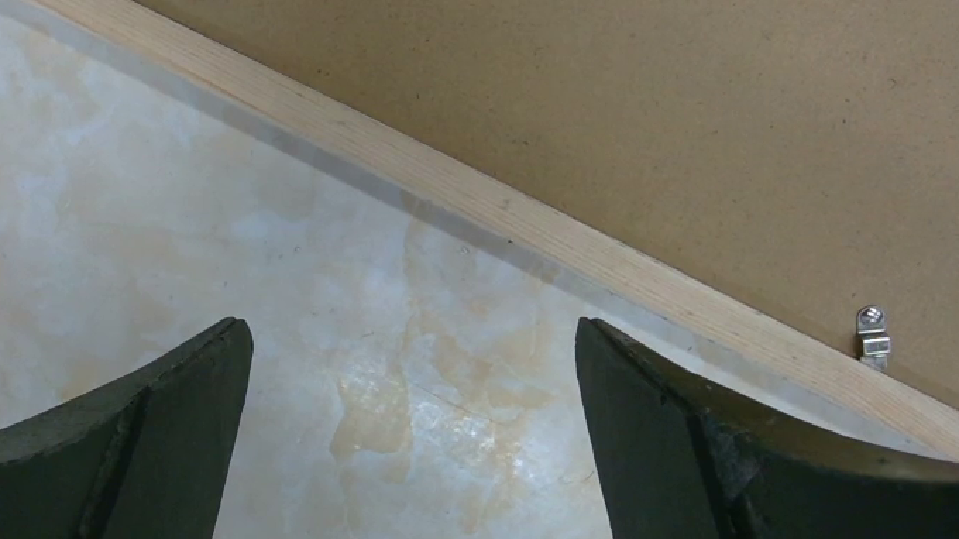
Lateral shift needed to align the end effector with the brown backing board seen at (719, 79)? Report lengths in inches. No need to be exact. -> 4 in right.
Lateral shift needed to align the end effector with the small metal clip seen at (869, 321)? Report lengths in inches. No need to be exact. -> 6 in right.
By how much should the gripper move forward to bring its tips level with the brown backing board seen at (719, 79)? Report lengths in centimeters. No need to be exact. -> 8 cm.
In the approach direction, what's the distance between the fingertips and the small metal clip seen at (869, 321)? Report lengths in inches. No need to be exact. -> 1 in.
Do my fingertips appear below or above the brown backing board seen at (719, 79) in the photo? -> Below.
